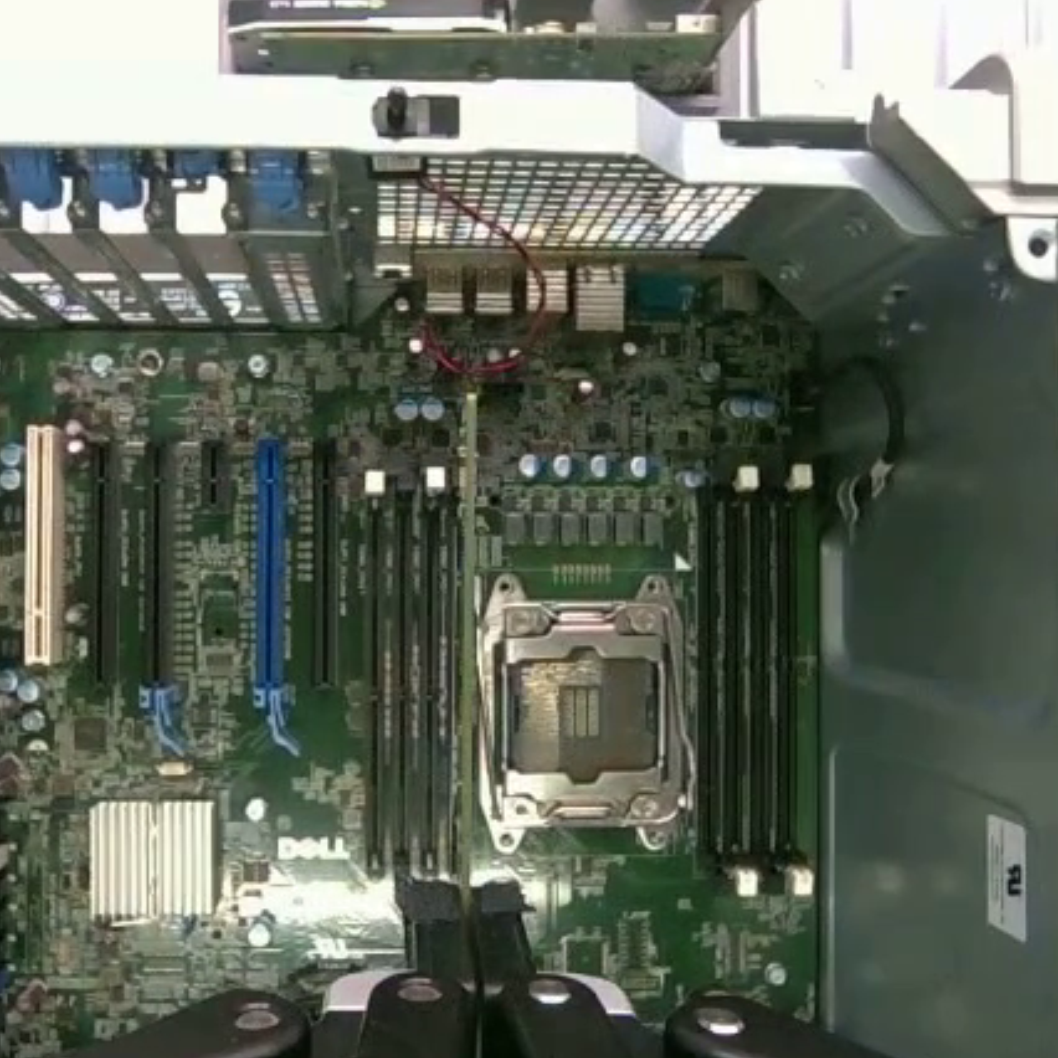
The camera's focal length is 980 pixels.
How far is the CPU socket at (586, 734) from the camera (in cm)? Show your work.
Real size ≈ 8.3 cm
Edge pixels: (586, 602), (586, 825)
Apparent size = 825 - 602 = 223 px
Depth = focal length · real size / apparent size = 980 · 8.3 / 223 = 36.5 cm
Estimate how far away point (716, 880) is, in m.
0.36
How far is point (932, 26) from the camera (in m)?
0.40
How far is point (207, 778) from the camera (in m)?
0.36
